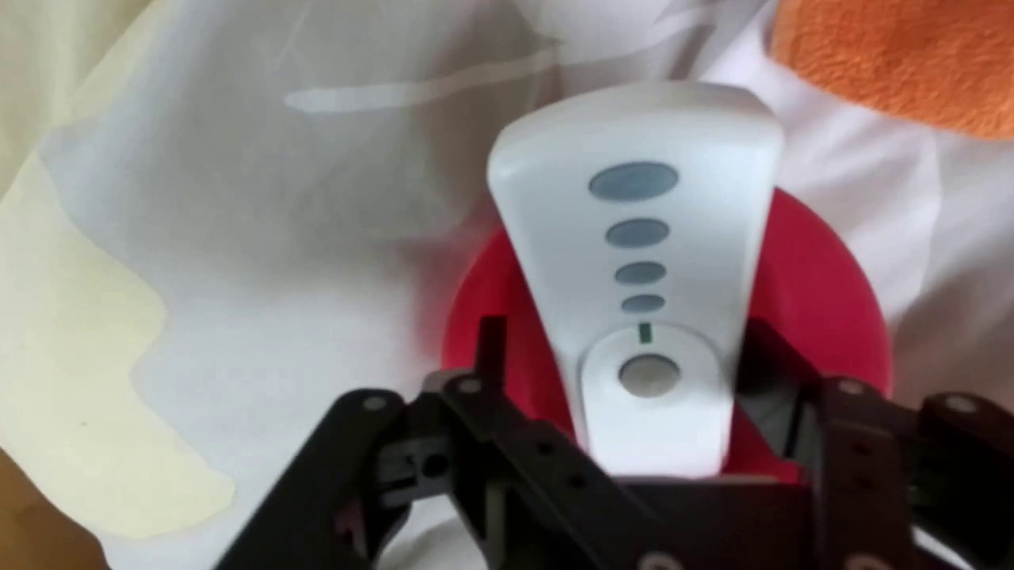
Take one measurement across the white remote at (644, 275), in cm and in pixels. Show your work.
True span ≈ 5.3 cm
Opposite edges: (515, 252), (749, 294)
Span in the image = √((749 − 515)² + (294 − 252)²) = 238 px
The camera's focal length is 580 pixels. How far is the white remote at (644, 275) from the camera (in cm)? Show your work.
Distance = focal length × true span ÷ span in the image = 580 × 5.3 ÷ 238 = 12.9 cm
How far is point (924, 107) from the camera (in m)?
0.149
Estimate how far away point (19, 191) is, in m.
0.162
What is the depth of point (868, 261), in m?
0.179
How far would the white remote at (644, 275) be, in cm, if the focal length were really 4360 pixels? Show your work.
Distance = focal length × true span ÷ span in the image = 4360 × 5.3 ÷ 238 = 97.1 cm
